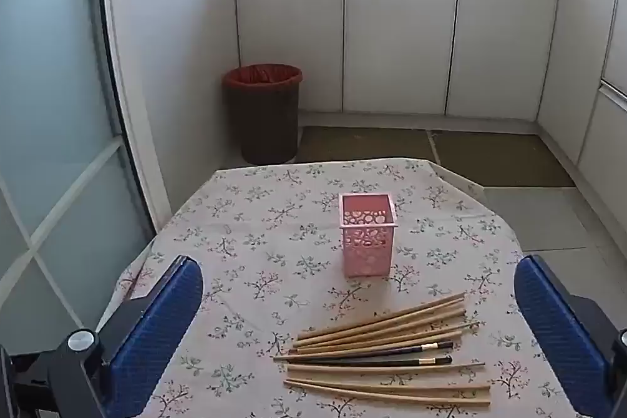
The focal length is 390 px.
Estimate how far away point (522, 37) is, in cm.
132.0
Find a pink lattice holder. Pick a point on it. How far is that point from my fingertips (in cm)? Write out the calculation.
Where the fingertips would meet: pixel (359, 253), depth ≈ 13.1 cm
Pink lattice holder: pixel (362, 253), depth ≈ 52.2 cm
Ahead = object depth - fingertip depth = 52.2 - 13.1 = 39.1 cm
Right of the fingertips ≈ 0.3 cm
Down from the fingertips ≈ 10.5 cm
Distance = sqrt(ahead^2 + right^2 + down^2) = sqrt(39.1^2 + 0.3^2 + 10.5^2) = 40.5 cm
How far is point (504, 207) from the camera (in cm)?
112.0
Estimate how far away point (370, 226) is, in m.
0.495
